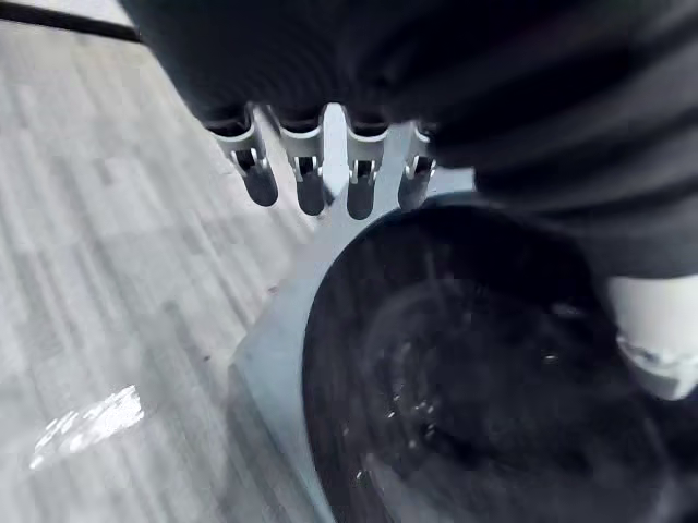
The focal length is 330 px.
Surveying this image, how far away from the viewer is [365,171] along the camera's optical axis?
0.15 metres

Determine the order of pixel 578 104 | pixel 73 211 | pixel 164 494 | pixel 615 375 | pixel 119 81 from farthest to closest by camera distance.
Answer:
pixel 119 81
pixel 73 211
pixel 164 494
pixel 615 375
pixel 578 104

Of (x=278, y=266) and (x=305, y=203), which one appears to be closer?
(x=305, y=203)

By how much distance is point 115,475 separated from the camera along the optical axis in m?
0.47

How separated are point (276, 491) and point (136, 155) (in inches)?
31.58

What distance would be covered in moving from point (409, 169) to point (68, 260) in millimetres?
704

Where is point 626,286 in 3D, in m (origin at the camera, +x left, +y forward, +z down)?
(-0.133, 0.164, 0.007)

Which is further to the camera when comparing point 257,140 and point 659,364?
point 659,364

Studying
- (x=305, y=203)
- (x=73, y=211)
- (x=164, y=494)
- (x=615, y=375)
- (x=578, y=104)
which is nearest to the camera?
(x=578, y=104)

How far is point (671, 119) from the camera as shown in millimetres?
82

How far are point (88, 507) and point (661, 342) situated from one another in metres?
0.65

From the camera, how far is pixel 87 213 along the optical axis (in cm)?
66.4

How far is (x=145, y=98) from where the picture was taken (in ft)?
3.03

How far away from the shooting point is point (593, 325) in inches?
9.84

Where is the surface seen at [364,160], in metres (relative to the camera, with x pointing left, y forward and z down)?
(-0.003, 0.145, -0.048)

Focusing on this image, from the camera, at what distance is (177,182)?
2.701 ft

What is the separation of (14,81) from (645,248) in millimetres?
1169

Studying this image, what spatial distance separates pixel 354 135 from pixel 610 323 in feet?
0.71

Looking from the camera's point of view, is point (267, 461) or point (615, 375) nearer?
point (615, 375)

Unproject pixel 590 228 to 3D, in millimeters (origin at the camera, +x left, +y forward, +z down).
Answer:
(-71, 102, -13)

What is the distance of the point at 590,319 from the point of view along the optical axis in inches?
9.85

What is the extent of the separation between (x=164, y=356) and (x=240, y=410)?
165mm

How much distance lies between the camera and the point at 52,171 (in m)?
0.68
